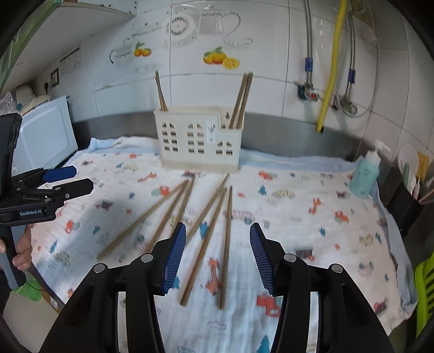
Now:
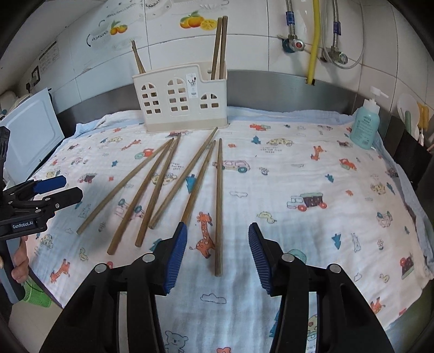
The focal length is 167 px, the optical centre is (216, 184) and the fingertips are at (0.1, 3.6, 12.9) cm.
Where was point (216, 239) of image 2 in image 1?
[222, 280]
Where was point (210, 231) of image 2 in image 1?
[218, 274]
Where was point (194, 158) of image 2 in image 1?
[207, 205]
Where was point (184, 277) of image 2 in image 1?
[194, 308]
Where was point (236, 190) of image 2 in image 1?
[241, 240]
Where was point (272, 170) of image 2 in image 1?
[273, 223]
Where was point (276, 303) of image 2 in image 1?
[263, 331]
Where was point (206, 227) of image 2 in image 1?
[215, 270]
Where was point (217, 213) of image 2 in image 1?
[224, 259]
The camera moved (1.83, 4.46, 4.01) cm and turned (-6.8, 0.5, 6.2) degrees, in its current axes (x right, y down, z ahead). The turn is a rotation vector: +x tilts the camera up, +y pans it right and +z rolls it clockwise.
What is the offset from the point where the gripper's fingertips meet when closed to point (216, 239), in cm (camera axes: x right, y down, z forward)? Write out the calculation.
Match in image 1: (222, 280)
Lens distortion: too large to triangulate
Estimated depth: about 16.3 cm
Right of the camera = (x - centre x) * depth / focal length = (216 - 216) * 16.3 / 167 = 0.0 cm
Down from the camera = (y - centre y) * depth / focal length = (239 - 184) * 16.3 / 167 = 5.4 cm
From the fingertips = (right, down, depth) - fingertips = (0.0, 5.4, 16.3) - (0.1, 3.6, 12.9) = (-0.1, 1.8, 3.4) cm
If I closed now, would that point be between the fingertips? no
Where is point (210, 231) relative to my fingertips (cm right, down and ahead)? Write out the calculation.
Match in image 1: (218, 274)
Lens distortion: too large to triangulate
Estimated depth: about 17.3 cm
Right of the camera = (x - centre x) * depth / focal length = (210 - 216) * 17.3 / 167 = -0.6 cm
Down from the camera = (y - centre y) * depth / focal length = (231 - 184) * 17.3 / 167 = 4.9 cm
From the fingertips = (right, down, depth) - fingertips = (-0.6, 4.9, 17.3) - (0.1, 3.6, 12.9) = (-0.7, 1.3, 4.4) cm
If I closed now, would that point be between the fingertips? no
